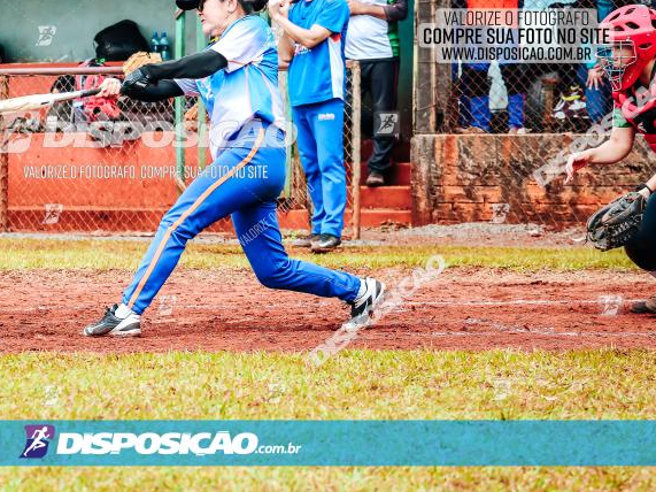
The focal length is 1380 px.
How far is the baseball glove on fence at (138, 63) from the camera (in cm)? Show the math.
Endpoints: (122, 70), (160, 54)
Real size ≈ 39.3 cm
Size in the image = √((160 − 122)² + (70 − 54)²) = 41 px
Distance from the camera = focal length × real size / size in the image = 1380 × 39.3 / 41 = 1322.8 cm
